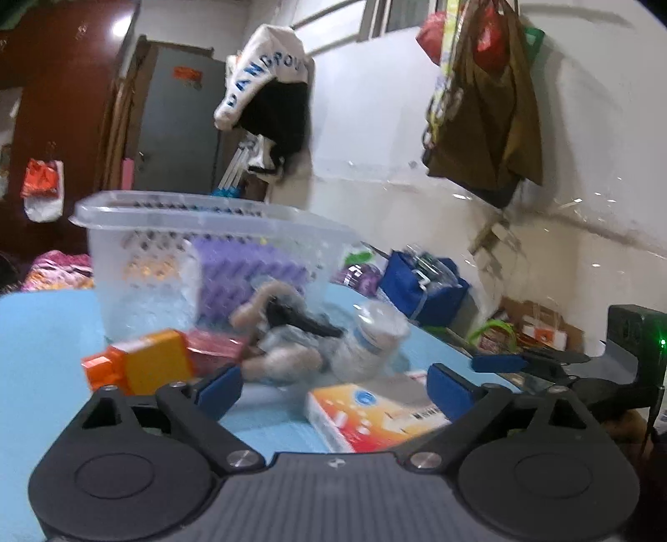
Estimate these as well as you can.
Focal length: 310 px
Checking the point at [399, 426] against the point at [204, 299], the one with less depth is the point at [399, 426].
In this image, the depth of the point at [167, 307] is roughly 10 in.
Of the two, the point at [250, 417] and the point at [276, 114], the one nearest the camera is the point at [250, 417].
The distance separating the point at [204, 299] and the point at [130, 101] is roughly 109 in.
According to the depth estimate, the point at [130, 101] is 71 in from the camera.
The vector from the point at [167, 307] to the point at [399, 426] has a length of 9 in.
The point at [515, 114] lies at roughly 21 in from the camera.
